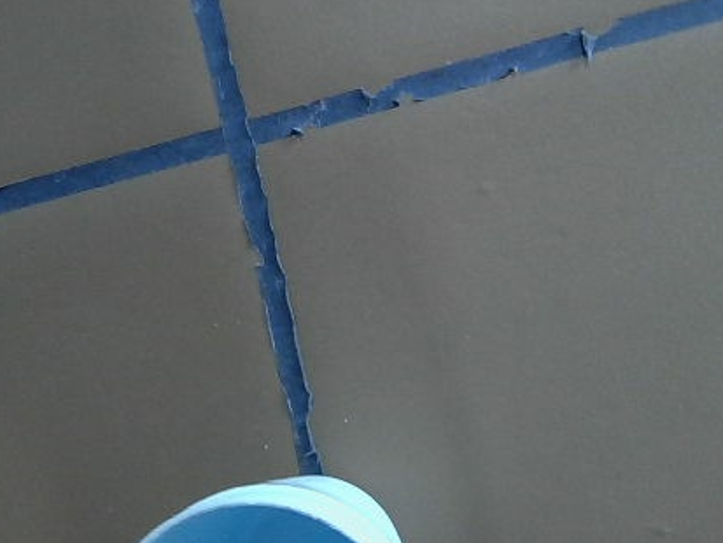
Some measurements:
1. depth of the spot at pixel <336, 204>
No need to be exact. Answer in a sentence.
It's roughly 29 cm from the lens.
2. depth of the spot at pixel <417, 507>
No need to be exact. Answer in a sentence.
The depth is 27 cm.
3. What distance is the spot at pixel <51, 137> from the camera at? No need to be exact. Tell me briefly.
About 29 cm from the camera.
4. distance camera the spot at pixel <352, 41>
No need to be exact. Tell me briefly.
29 cm from the camera.
5. How far is the spot at pixel <195, 97> from where the picture was taken? No need to be exact. Answer in a sentence.
I'd estimate 29 cm.
6. How far away does the spot at pixel <179, 340> sit from the point where this was shot? No need to be exact. Tell me briefly.
Somewhere near 28 cm.
7. Could you estimate how far the spot at pixel <412, 475> is from the camera? No need to be exact. Answer in a sentence.
It's 28 cm away.
